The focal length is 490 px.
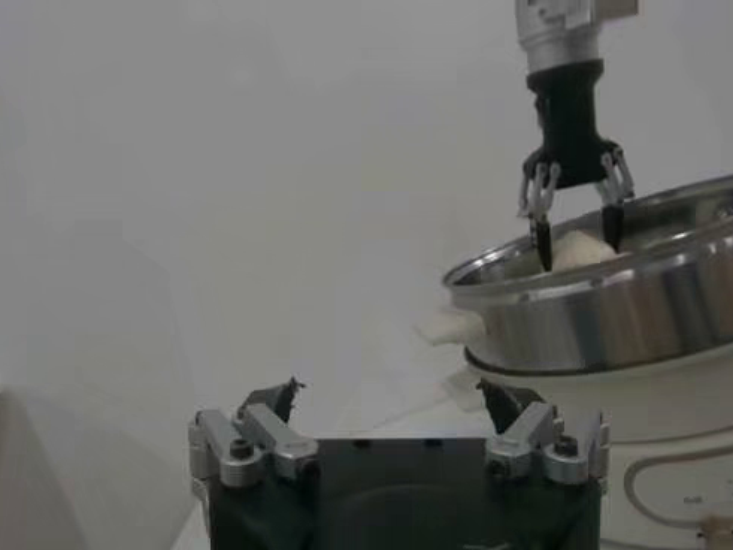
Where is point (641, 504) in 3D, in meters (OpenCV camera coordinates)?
(0.182, 0.152, 0.323)

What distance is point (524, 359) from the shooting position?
1.154 feet

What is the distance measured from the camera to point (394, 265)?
0.74 metres

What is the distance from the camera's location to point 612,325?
11.99 inches

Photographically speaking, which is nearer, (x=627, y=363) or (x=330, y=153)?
(x=627, y=363)

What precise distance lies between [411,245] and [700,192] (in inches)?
14.66

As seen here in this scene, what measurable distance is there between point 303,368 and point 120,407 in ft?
0.94

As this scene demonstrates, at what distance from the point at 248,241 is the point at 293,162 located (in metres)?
0.13

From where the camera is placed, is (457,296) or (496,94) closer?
(457,296)

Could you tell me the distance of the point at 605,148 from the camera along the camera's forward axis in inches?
17.34

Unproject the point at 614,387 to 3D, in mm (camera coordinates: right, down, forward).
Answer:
(160, 73, 316)

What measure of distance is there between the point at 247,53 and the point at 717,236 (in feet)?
2.05

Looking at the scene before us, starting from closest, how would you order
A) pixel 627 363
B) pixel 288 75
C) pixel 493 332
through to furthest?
pixel 627 363
pixel 493 332
pixel 288 75

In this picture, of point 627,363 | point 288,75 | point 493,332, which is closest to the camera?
point 627,363

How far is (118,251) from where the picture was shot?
0.71m

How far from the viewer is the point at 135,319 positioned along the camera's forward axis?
727 millimetres

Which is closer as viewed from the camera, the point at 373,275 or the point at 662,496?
the point at 662,496

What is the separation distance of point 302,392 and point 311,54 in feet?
1.62

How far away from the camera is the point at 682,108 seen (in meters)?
0.74

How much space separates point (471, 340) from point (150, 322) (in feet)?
1.73

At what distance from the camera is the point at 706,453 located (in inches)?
11.90

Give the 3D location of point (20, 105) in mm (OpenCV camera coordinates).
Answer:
(-489, -239, 683)

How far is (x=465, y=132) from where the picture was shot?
2.358ft
